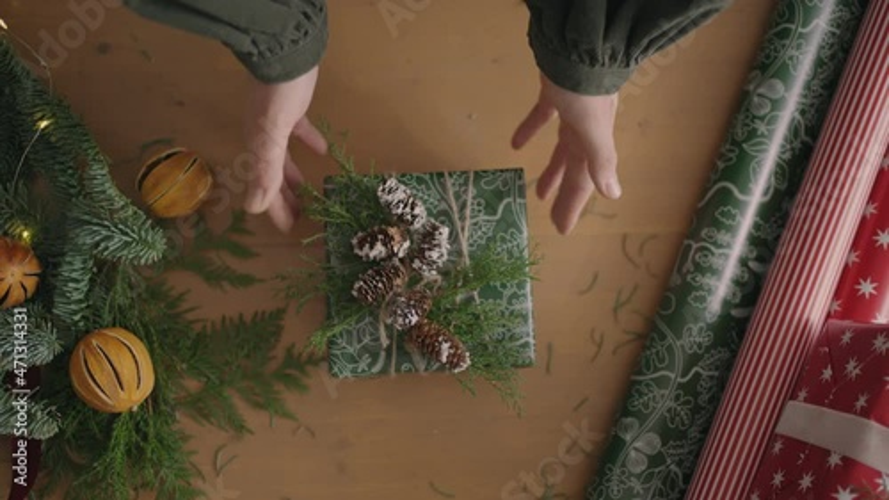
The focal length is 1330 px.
Side to side, the width of the small pine cone located at (440, 346) is about 0.03 m.
Tip to tip, the small pine cone located at (440, 346) measures about 0.07 m.
